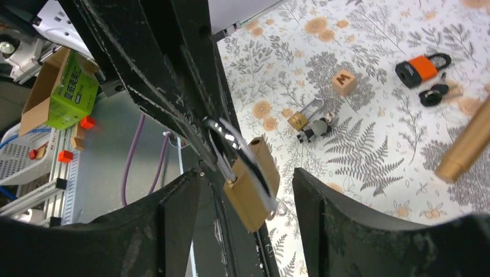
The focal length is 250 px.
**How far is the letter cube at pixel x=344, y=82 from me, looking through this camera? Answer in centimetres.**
42.0 cm.

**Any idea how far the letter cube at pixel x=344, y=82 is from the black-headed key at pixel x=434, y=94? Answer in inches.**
Around 5.1 in.

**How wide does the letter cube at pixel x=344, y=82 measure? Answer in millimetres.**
39 mm or so.

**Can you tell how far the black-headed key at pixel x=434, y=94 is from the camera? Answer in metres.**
That's 0.366 m.

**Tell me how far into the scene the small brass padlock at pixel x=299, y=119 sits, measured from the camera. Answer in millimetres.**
It's 450 mm away.

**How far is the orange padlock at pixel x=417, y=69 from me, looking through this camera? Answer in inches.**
It's roughly 15.2 in from the lens.

